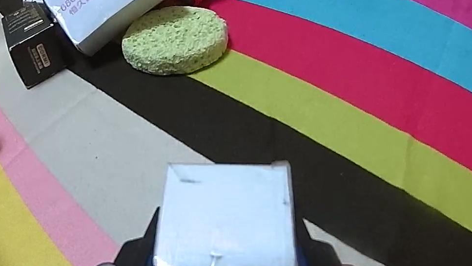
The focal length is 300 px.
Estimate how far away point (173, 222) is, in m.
0.100
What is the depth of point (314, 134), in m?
0.164
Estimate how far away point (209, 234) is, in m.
0.097
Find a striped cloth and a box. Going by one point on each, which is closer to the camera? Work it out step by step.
Striped cloth: pixel (425, 63), depth ≈ 19.1 cm
Box: pixel (224, 233), depth ≈ 9.8 cm
Depths: 9.8 < 19.1
Answer: box
